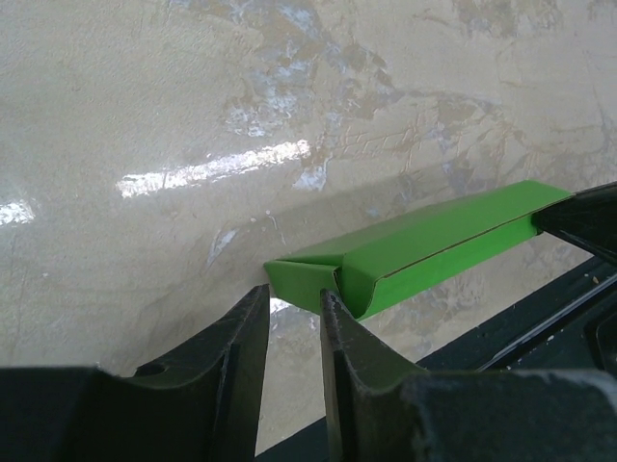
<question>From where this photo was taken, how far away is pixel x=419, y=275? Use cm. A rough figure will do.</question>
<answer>16 cm</answer>
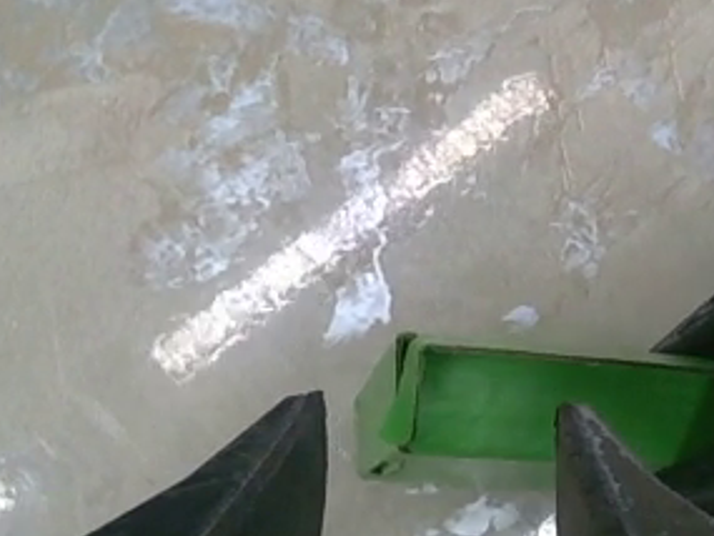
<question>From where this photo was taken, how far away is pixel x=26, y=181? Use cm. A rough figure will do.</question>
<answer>28 cm</answer>
